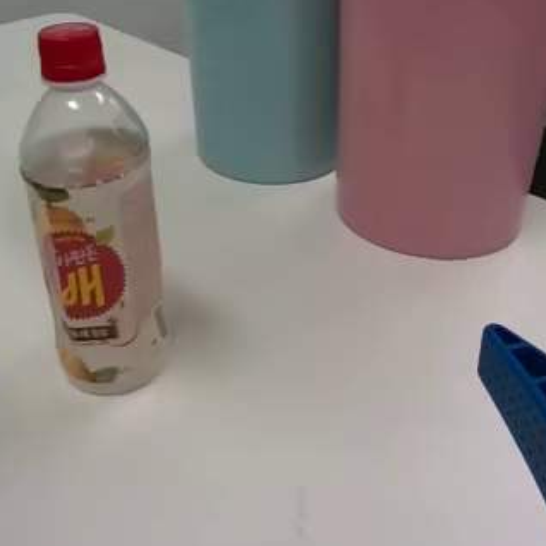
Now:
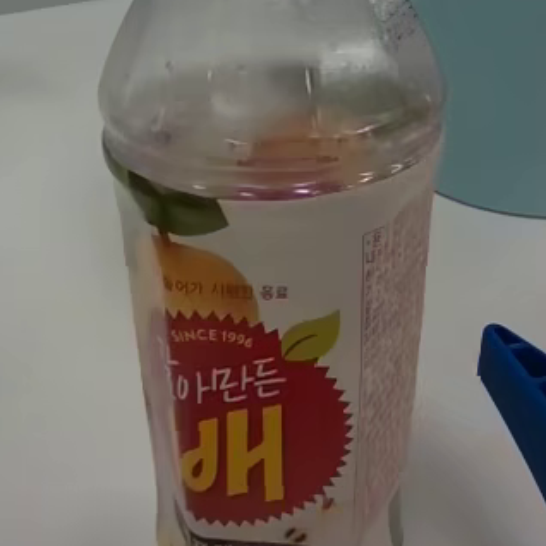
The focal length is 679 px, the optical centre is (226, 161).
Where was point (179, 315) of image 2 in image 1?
[56, 232]
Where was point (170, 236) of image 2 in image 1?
[51, 203]
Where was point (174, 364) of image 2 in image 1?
[56, 252]
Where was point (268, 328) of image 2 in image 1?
[89, 233]
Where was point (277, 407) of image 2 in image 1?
[97, 264]
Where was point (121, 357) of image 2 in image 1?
[26, 284]
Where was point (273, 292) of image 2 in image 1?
[89, 219]
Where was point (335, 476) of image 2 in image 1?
[123, 291]
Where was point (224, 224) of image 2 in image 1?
[69, 197]
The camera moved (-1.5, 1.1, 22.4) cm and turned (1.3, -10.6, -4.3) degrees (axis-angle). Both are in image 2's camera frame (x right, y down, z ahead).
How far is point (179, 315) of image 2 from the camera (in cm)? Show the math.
Same point in image 1: (56, 232)
Lens distortion: small
With the camera's turn undone = (56, 232) rotated by (-1.3, 10.6, 4.3) degrees = (179, 237)
Disparity in y = 237 - 315 = -78 px
Pixels from centre = 237 - 161 = 76 px
Depth = (focal length × move down - pixels from centre × move ahead) / disparity = (679 × 1.1 - 76 × 22.4) / (-78) = (746.9 - 1702.4) / (-78) = -955.5 / (-78) = 12.2 cm
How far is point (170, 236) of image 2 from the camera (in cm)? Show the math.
Same point in image 1: (51, 203)
Lens distortion: small
With the camera's turn undone = (51, 203) rotated by (-1.3, 10.6, 4.3) degrees = (177, 209)
Disparity in y = 209 - 236 = -27 px
Pixels from centre = 209 - 161 = 48 px
Depth = (focal length × move down - pixels from centre × move ahead) / disparity = (679 × 1.1 - 48 × 22.4) / (-27) = (746.9 - 1075.2) / (-27) = -328.3 / (-27) = 12.2 cm
